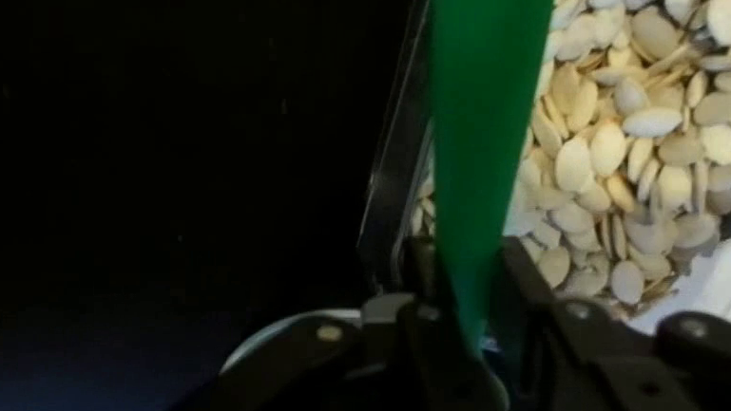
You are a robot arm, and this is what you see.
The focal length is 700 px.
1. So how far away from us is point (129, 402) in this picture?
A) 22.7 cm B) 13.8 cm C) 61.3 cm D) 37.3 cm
D
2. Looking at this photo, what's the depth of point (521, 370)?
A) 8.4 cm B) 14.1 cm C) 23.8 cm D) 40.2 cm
B
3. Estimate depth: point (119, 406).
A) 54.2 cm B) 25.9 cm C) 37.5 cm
C
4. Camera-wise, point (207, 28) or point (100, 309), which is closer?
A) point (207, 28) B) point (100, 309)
A
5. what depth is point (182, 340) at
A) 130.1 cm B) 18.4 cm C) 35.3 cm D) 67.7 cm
C
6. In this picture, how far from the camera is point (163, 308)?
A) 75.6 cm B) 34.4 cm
B
